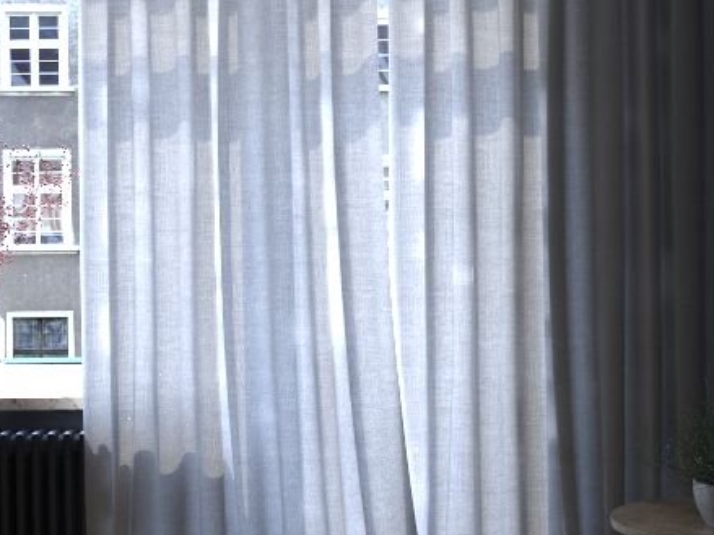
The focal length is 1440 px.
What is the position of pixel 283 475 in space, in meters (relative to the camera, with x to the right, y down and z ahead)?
(-0.21, 0.59, 4.08)

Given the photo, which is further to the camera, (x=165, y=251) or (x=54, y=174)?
(x=54, y=174)

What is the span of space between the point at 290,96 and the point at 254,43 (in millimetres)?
188

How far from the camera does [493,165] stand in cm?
410

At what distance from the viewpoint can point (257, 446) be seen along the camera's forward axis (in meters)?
4.11

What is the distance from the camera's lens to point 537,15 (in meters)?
4.09

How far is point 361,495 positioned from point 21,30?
5.89 ft

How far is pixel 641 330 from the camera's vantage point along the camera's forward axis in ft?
13.6

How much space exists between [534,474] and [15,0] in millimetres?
2153

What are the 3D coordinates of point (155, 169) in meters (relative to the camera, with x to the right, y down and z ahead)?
(-0.57, -0.28, 4.08)

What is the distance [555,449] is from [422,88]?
111 cm

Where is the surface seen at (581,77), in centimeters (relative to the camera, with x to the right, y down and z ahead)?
(64, -55, 414)

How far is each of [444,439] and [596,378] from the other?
0.47 meters

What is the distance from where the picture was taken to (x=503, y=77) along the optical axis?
413 centimetres

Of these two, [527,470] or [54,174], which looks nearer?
[527,470]

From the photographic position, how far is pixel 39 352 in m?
4.52

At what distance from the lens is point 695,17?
4099 mm

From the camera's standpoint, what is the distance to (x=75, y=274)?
14.8 feet

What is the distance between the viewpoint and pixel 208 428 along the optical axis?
409cm

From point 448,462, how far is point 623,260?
0.76m

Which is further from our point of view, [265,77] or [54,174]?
[54,174]
